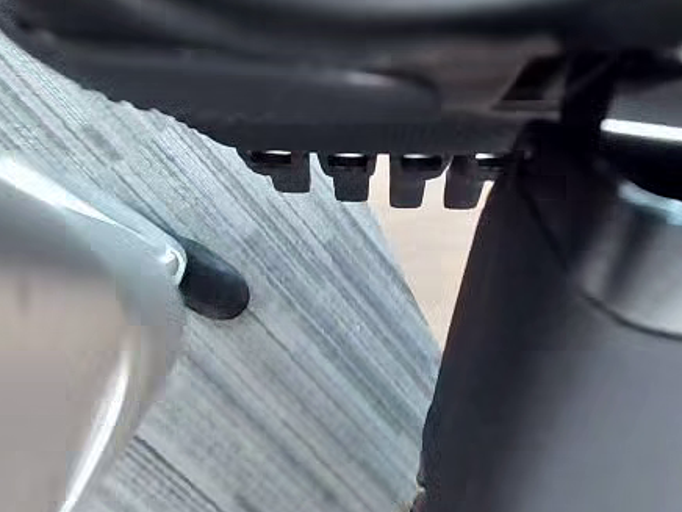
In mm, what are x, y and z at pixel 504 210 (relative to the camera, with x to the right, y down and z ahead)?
(20, -5, 54)

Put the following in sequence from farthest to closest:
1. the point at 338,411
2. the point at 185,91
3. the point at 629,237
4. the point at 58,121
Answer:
1. the point at 338,411
2. the point at 58,121
3. the point at 185,91
4. the point at 629,237

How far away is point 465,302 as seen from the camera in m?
0.063

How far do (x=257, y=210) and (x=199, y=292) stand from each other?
0.130 metres

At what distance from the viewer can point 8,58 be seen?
1.731 ft

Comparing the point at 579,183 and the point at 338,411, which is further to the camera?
the point at 338,411

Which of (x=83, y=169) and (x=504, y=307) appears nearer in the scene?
(x=504, y=307)

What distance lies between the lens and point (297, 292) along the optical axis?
25.22 inches

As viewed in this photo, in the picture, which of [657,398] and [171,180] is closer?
[657,398]

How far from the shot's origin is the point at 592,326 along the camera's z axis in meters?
0.043

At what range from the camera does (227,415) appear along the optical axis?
0.600m

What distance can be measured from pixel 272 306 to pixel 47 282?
0.446 metres

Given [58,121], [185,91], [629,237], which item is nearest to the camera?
[629,237]

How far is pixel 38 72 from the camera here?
0.538 metres

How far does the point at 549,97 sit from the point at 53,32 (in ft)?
0.181

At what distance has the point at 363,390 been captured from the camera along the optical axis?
26.48 inches

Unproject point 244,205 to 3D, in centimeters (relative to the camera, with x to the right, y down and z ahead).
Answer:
(-12.3, -6.5, 61.8)

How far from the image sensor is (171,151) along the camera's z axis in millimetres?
587

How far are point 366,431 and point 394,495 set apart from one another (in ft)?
0.356

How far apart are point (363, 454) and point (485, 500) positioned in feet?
2.181

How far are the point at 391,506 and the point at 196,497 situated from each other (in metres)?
0.277

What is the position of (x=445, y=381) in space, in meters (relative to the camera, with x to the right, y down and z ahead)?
(0.015, 0.018, 0.066)

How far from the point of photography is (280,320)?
63.0 cm
